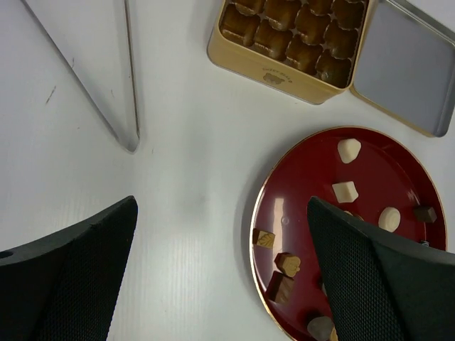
### Looking at the image, how far left or right of the fingertips is the round dark-red plate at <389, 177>? No need to be exact. Use a full sentence.
The sideways correction needed to align the end effector with the round dark-red plate is 24 cm right.

### Looking at the image, how far left or right of the fingertips is the lid at <405, 76>? No need to be exact. Use a full sentence.
The sideways correction needed to align the end effector with the lid at <405, 76> is 29 cm right.

### Give me the depth of the round dark-red plate. No need to be exact. Use a full sentence.
The round dark-red plate appears at a camera distance of 41 cm.

### If the gripper moves 10 cm in the direction it points, is it still short of the lid at <405, 76>, or not?
yep

